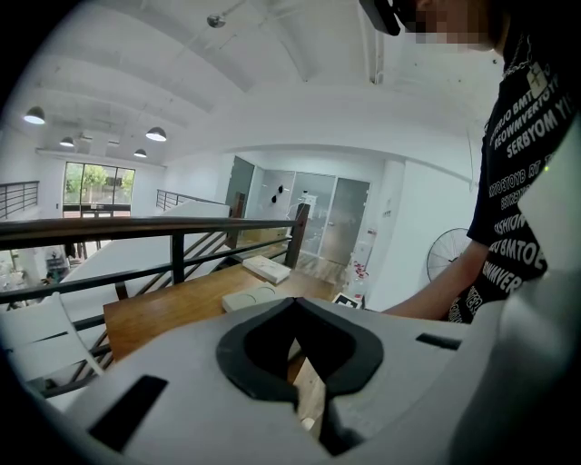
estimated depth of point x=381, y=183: 325.0 centimeters.
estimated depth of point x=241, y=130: 249.1 centimeters.
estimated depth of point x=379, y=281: 166.4 centimeters.
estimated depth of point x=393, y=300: 158.7 centimeters.
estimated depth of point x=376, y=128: 150.8 centimeters.
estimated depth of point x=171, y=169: 440.7 centimeters.
